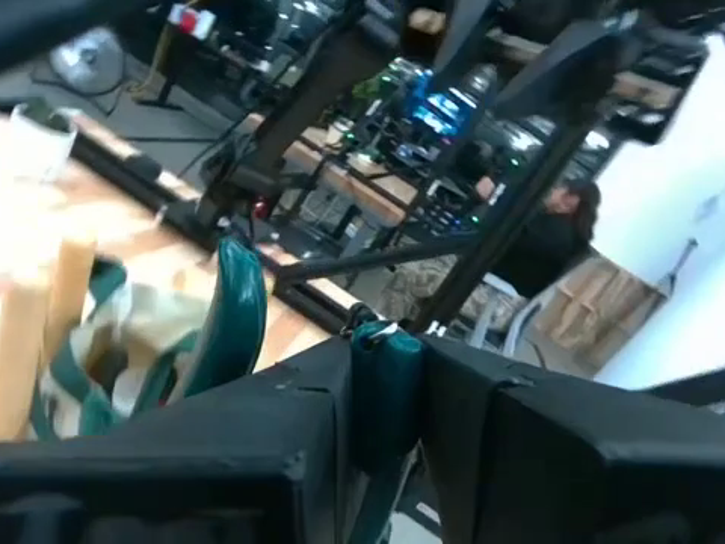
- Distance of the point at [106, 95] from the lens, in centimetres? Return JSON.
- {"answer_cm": 358.5}
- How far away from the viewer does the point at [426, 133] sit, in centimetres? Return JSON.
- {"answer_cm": 348.9}
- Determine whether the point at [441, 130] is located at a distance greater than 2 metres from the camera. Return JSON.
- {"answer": true}
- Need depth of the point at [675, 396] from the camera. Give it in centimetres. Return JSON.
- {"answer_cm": 61.0}
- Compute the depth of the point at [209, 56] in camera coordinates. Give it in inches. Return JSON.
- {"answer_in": 173.2}
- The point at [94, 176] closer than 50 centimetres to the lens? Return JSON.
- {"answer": false}
